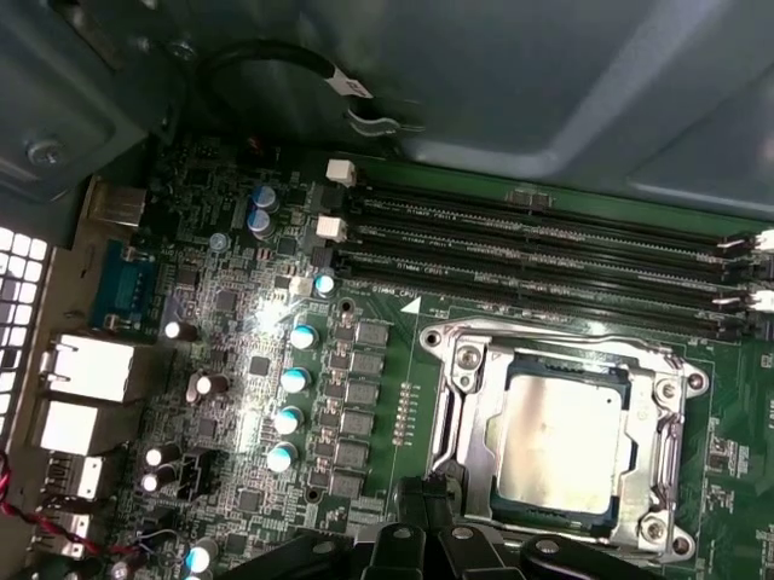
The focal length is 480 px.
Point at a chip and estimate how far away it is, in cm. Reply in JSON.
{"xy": [356, 422], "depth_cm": 16.1}
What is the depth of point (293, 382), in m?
0.160
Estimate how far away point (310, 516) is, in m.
0.164
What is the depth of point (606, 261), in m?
0.172
